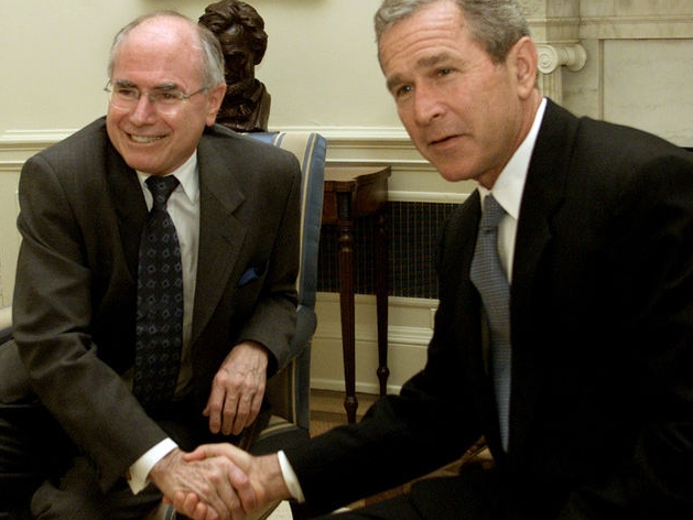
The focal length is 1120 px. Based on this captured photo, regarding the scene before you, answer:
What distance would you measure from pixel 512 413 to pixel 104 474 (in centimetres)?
87

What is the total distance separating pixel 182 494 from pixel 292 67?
2.49 m

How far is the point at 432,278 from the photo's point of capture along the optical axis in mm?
4258

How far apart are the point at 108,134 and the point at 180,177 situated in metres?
0.18

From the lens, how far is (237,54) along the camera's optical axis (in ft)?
12.3

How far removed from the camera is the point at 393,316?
4.36 meters

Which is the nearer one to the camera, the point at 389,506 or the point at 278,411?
the point at 389,506

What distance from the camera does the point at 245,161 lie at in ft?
8.40

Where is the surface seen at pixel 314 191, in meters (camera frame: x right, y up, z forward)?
(-0.08, 0.17, 2.83)

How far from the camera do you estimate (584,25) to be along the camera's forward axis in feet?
12.5

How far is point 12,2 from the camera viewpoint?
444 centimetres

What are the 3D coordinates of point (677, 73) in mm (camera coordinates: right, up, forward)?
(1094, 618, 3706)

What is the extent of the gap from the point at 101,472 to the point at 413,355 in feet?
7.47

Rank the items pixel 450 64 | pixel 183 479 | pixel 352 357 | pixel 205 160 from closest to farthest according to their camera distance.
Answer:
1. pixel 450 64
2. pixel 183 479
3. pixel 205 160
4. pixel 352 357

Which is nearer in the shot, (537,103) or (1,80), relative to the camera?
(537,103)

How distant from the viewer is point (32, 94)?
450cm

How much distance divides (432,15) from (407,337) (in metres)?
2.69

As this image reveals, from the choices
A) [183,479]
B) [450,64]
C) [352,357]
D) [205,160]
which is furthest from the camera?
[352,357]

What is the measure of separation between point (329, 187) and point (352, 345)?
62cm

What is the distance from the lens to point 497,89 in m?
1.75

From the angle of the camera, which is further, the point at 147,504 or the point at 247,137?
the point at 247,137

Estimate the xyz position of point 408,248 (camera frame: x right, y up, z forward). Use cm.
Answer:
(24, 4, 426)

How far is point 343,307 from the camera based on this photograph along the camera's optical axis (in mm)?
3900
